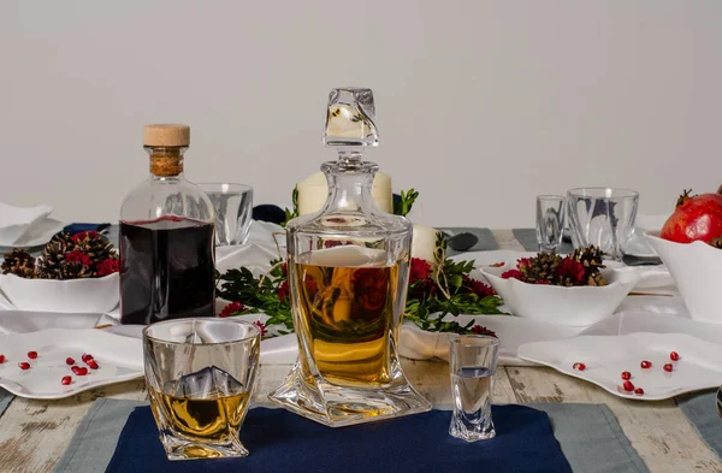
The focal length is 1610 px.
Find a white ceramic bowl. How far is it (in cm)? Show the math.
Location: (562, 297)
Edges: (497, 293), (622, 299)
Apparent size = √((622 - 497)² + (299 - 293)²) = 125 px
Real size ≈ 11.9 cm
Distance = focal length × real size / apparent size = 1610 × 11.9 / 125 = 153.3 cm
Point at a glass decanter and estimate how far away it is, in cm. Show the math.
Location: (349, 288)
Edges: (344, 425), (349, 88)
Apparent size = √((349 - 344)² + (425 - 88)²) = 337 px
Real size ≈ 27.2 cm
Distance = focal length × real size / apparent size = 1610 × 27.2 / 337 = 129.9 cm
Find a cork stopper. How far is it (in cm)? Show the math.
Location: (166, 135)
Edges: (143, 135), (189, 135)
Apparent size = 189 - 143 = 46 px
Real size ≈ 4.1 cm
Distance = focal length × real size / apparent size = 1610 × 4.1 / 46 = 143.5 cm
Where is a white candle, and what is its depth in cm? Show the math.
Location: (320, 193)
Edges: (299, 194), (391, 191)
Apparent size = √((391 - 299)² + (194 - 191)²) = 92 px
Real size ≈ 9.4 cm
Distance = focal length × real size / apparent size = 1610 × 9.4 / 92 = 164.5 cm
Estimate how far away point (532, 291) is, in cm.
153.3
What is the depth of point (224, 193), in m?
1.79
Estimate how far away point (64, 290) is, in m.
1.56
